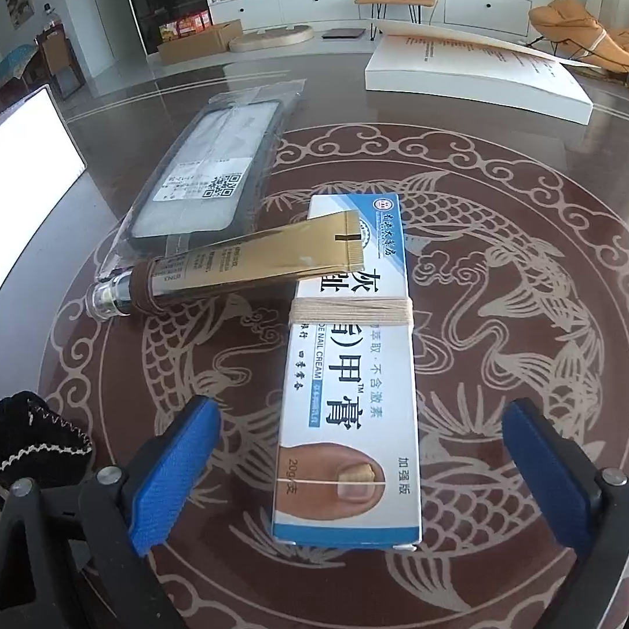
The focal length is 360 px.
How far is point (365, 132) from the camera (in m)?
0.236
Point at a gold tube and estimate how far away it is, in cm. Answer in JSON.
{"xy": [243, 264], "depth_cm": 13.2}
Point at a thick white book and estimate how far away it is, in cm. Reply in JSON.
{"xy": [475, 70], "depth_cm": 25.3}
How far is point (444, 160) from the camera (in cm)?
21.3
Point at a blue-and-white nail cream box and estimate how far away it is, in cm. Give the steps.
Pixel: (350, 394)
Opposite edges: (283, 374), (414, 370)
Size in pixels = sqrt((414 - 283)^2 + (374 - 370)^2) = 131 px
True size: about 4.1 cm
Distance = focal length * true size / size in pixels = 360 * 4.1 / 131 = 11.3 cm
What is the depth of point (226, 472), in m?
0.116
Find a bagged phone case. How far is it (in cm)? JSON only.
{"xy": [214, 174], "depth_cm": 19.9}
